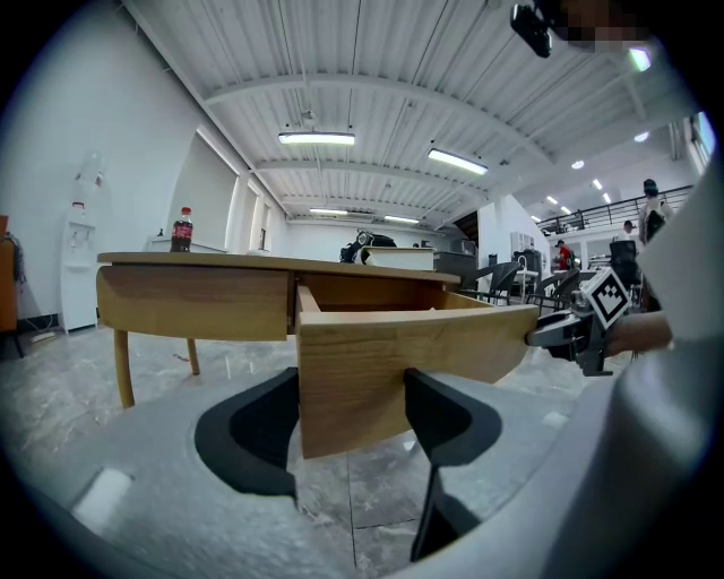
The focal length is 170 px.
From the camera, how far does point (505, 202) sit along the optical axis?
3015 mm

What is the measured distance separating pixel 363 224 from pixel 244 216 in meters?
3.677

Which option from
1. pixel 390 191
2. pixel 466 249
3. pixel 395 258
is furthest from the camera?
pixel 466 249

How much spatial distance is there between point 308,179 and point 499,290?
4.565 meters

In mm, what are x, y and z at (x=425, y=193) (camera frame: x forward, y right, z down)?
(4194, 1923, -2579)

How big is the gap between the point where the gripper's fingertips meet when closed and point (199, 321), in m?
0.267

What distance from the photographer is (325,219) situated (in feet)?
18.243

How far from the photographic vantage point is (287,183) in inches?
158.73

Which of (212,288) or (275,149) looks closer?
(212,288)

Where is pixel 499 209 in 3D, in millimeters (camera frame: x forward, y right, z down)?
(3106, 3345, -1811)

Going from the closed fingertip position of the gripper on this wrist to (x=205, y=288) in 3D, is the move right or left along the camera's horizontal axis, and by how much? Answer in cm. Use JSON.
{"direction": "left", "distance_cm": 22.9}

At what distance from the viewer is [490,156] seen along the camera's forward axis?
88.59 inches

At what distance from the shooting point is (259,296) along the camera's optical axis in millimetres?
234

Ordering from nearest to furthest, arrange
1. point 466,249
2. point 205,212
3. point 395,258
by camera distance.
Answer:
1. point 395,258
2. point 205,212
3. point 466,249

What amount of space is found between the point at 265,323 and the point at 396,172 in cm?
402.8

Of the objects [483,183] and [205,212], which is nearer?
[205,212]

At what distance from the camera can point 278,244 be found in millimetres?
5336

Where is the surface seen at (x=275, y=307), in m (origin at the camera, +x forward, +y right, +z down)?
(0.244, -0.122, 0.030)

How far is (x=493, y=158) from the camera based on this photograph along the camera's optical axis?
228.1 cm

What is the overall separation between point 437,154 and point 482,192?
7.329 ft

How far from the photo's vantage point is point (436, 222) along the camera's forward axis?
5.538 m

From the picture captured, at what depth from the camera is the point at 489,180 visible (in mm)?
2968

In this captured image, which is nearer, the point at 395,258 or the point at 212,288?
the point at 212,288

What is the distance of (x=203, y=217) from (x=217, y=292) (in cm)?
314.1

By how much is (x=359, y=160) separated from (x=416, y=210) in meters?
2.861

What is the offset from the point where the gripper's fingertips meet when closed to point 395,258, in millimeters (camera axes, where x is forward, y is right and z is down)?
(234, 72, -113)
